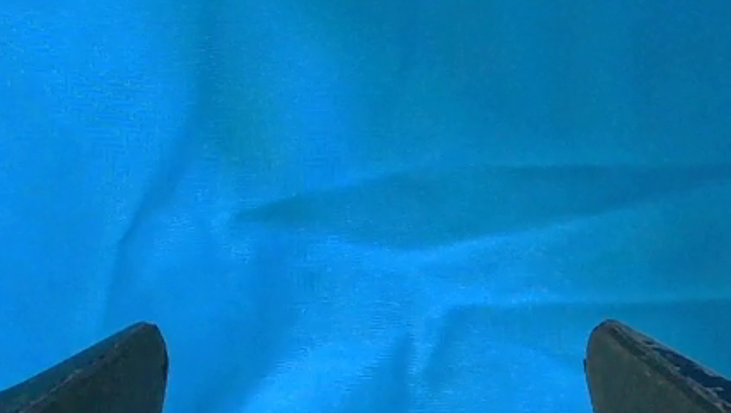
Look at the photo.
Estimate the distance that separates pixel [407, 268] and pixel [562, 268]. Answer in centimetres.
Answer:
4.1 centimeters
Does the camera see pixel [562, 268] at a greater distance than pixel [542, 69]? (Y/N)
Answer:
Y
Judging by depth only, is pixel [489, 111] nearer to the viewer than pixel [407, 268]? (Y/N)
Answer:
Y
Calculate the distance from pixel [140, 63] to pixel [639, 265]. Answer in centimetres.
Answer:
13.3 centimeters
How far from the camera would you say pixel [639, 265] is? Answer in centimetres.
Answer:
17.5 centimeters
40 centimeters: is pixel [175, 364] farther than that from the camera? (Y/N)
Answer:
N
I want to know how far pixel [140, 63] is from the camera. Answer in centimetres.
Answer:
18.9 centimeters
